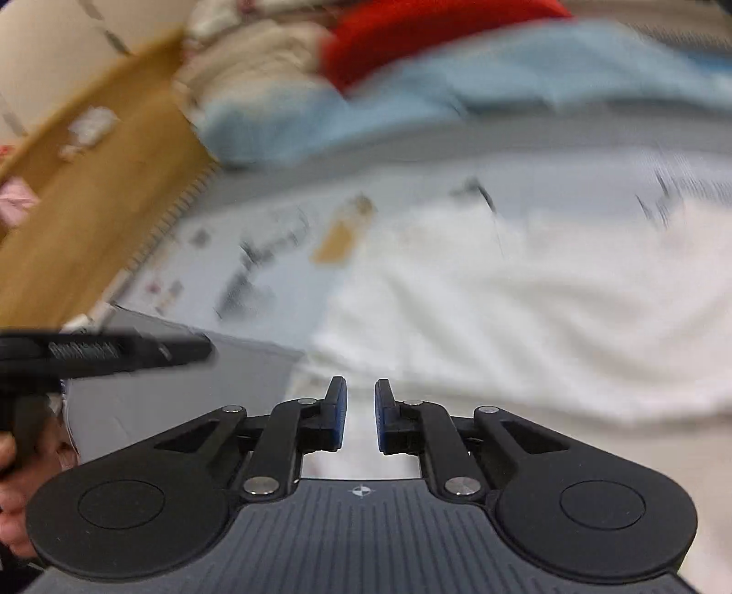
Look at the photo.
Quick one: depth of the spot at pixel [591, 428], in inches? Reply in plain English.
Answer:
Looks like 7.2 inches.
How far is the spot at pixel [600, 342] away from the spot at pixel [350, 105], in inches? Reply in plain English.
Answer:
About 29.2 inches, straight-line.
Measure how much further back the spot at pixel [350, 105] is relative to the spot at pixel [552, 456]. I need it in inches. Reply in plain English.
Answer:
25.8 inches farther.
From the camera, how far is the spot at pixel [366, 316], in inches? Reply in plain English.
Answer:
I'd say 13.6 inches.
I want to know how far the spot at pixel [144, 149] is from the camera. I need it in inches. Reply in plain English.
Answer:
The camera is 35.0 inches from the spot at pixel [144, 149].
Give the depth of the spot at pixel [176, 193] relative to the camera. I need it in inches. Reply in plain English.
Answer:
Looks like 40.3 inches.
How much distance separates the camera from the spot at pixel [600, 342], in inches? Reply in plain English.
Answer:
The depth is 8.4 inches.
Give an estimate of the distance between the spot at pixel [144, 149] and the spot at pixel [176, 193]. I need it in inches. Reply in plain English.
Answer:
Around 8.1 inches, point to point.
